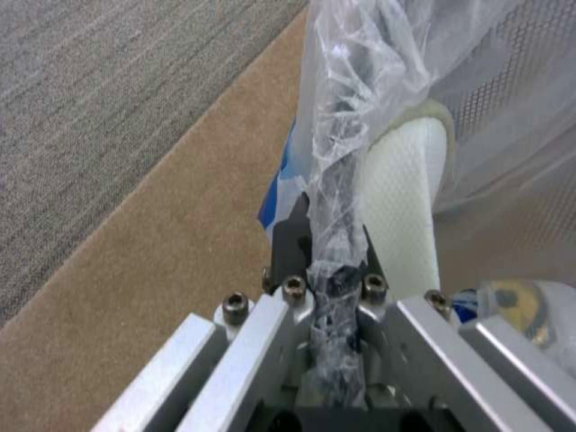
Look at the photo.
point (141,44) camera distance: 59 centimeters.
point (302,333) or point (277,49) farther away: Point (277,49).
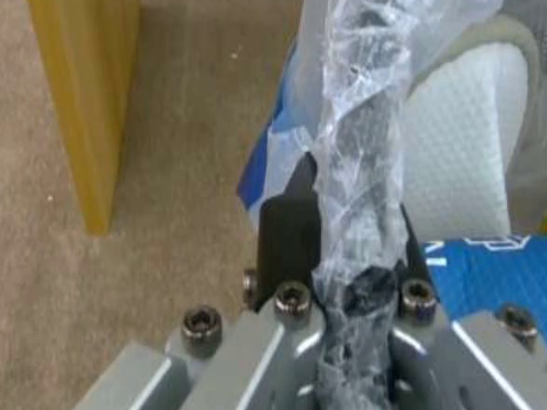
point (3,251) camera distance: 55 centimeters.
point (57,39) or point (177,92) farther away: Point (177,92).
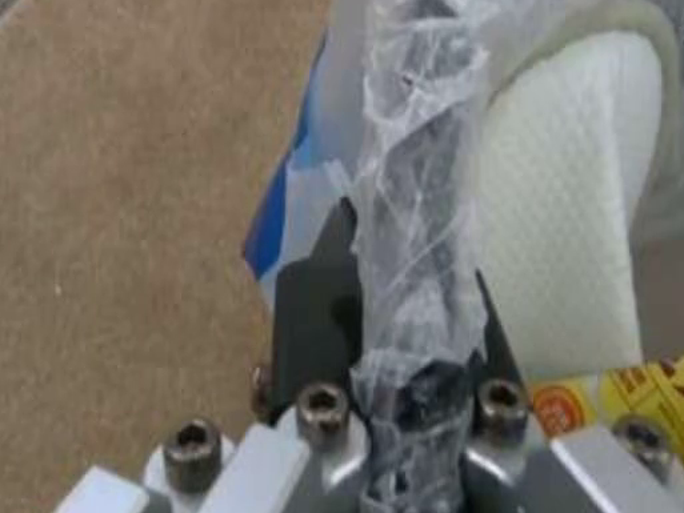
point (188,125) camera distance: 51 centimeters.
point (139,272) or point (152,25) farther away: Point (152,25).
